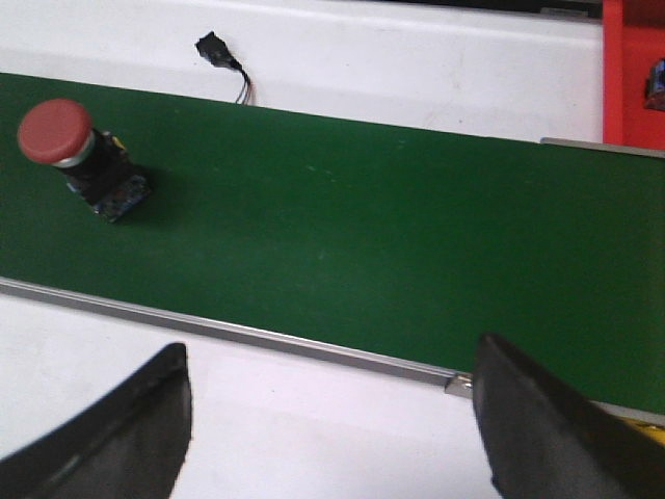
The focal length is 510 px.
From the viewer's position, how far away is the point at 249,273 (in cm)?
30.6

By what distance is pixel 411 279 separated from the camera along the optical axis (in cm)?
29.6

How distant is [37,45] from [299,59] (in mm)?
255

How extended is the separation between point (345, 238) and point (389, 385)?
10.6 cm

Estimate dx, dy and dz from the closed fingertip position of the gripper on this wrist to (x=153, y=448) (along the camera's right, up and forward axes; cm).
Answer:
(-3.4, -0.6, -2.5)

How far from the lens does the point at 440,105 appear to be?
16.55 inches

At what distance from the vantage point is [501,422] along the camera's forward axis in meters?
0.100

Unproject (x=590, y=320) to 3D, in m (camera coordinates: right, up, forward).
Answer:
(0.141, -0.045, 0.278)

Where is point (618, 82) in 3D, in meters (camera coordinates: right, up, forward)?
(0.210, 0.113, 0.375)

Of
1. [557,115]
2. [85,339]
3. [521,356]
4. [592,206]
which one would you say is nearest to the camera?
[521,356]

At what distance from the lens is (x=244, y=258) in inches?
12.23

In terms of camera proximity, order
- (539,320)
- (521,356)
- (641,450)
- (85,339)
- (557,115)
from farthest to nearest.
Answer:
(557,115)
(85,339)
(539,320)
(521,356)
(641,450)

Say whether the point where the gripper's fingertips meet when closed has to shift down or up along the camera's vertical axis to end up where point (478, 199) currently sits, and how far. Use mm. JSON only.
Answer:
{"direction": "up", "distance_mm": 55}

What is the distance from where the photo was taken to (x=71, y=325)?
0.378m

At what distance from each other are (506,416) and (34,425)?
1.187 feet

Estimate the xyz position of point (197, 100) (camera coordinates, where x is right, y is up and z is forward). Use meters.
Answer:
(-0.091, 0.096, 0.358)

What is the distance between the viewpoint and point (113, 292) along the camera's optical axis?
1.015ft

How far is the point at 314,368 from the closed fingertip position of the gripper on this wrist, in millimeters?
240

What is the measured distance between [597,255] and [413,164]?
0.118m

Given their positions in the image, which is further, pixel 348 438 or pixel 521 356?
pixel 348 438

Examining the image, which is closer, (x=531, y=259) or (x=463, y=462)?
(x=531, y=259)

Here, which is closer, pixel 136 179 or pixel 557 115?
pixel 136 179

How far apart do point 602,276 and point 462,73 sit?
0.715 feet

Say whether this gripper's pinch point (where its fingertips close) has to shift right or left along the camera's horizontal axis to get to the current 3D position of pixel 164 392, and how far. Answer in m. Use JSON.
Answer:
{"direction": "left", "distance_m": 0.034}

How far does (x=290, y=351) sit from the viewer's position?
0.345m

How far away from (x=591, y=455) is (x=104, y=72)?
0.500 meters

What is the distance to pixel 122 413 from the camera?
0.269ft
